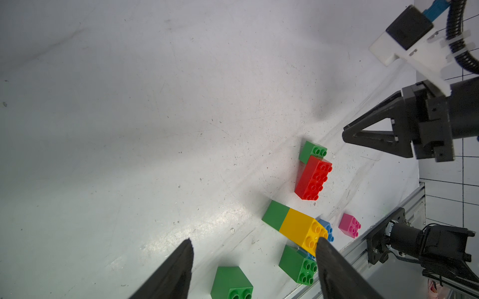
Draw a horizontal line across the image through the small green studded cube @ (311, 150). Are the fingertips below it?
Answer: Yes
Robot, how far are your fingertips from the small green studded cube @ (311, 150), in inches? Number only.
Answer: 8.1
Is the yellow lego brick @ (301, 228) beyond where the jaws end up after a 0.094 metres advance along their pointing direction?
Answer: No
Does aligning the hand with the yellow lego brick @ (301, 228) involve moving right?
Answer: Yes
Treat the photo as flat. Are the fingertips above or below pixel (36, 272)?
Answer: Above
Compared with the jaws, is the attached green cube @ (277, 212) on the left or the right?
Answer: right
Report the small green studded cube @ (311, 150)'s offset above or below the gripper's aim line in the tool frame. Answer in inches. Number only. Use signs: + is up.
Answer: -1.2
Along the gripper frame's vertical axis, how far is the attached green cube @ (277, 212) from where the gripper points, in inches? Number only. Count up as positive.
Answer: -3.4
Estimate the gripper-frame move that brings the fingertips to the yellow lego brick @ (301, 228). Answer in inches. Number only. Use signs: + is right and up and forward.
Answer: 2.4, -2.8, 2.7
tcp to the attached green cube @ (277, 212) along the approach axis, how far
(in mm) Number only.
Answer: 106
